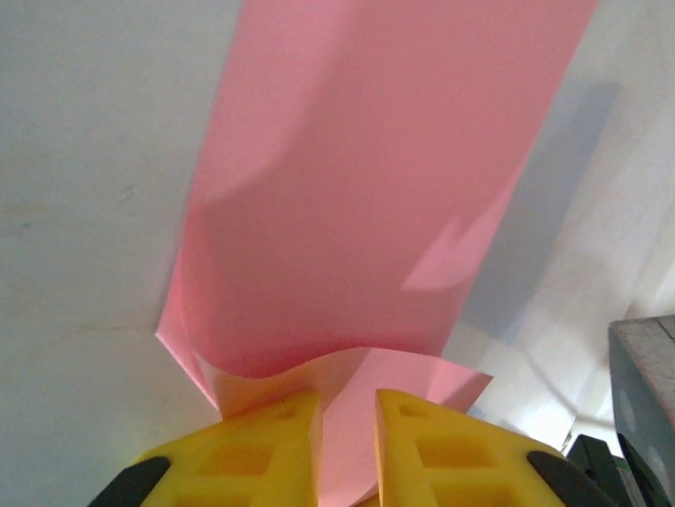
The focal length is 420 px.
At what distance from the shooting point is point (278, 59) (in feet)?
0.199

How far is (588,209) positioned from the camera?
0.689 feet

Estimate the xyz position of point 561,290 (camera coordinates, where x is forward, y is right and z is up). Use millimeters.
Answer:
(233, 124, -20)

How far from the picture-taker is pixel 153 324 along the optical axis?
63mm

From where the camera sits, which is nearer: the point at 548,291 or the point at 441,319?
the point at 441,319

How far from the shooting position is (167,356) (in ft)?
0.218

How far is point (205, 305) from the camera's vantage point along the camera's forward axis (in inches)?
2.58

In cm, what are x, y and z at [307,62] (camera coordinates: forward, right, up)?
(6.5, -0.5, 2.9)

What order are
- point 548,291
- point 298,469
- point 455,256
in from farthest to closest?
point 548,291
point 455,256
point 298,469

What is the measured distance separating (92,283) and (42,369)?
0.041 feet

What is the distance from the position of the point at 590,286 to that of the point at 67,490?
31.4 centimetres

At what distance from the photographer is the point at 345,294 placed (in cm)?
8.9

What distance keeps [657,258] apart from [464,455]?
0.614 meters

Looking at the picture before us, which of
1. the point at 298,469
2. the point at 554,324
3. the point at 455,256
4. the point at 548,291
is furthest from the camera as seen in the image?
the point at 554,324

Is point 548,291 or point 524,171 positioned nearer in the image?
point 524,171

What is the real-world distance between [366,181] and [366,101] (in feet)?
0.049

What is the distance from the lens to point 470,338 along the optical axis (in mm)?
159

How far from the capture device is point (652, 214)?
14.63 inches

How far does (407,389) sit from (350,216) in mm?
55

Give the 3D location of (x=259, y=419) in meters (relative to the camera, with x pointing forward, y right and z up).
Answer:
(0.076, -0.014, -0.030)

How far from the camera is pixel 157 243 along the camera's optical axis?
5.8 centimetres

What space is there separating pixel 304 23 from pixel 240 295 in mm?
43

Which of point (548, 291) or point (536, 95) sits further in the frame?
point (548, 291)
